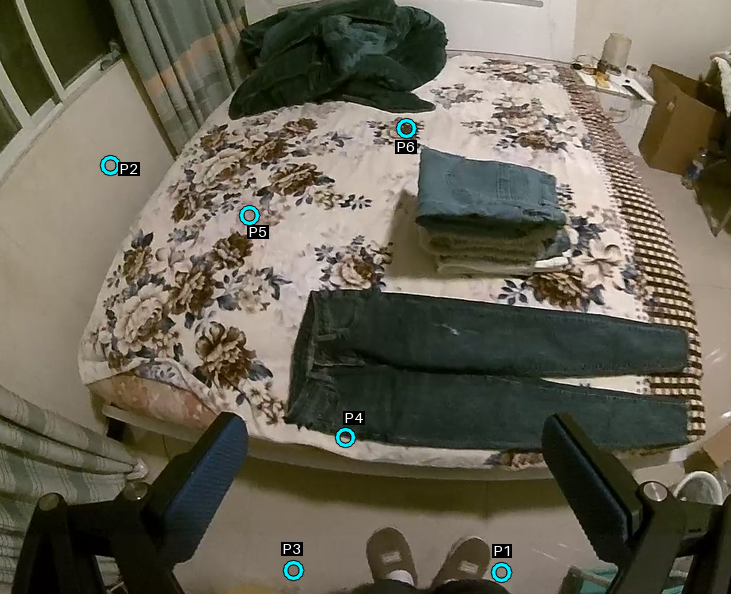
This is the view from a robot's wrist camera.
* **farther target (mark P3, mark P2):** mark P2
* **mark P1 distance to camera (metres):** 0.824
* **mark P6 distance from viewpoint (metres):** 1.091
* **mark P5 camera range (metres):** 0.942
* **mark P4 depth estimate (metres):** 0.645
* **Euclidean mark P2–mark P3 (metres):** 1.677
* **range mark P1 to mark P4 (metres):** 0.756
